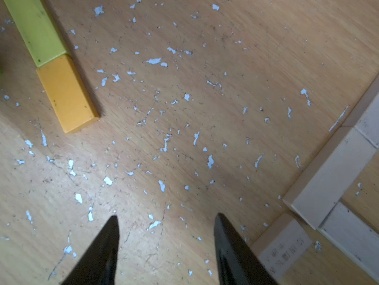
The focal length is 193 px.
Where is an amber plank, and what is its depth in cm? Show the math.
Position in the image: (68, 92)
Endpoints: (51, 61), (82, 126)
Size in pixels = √((82 − 51)² + (126 − 61)²) = 72 px
Physical size ≈ 6.1 cm
Distance from the camera = focal length × physical size ÷ size in pixels = 193 × 6.1 ÷ 72 = 16.4 cm
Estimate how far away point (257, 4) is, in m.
0.197
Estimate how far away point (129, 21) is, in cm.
19.1
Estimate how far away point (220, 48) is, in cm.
19.2
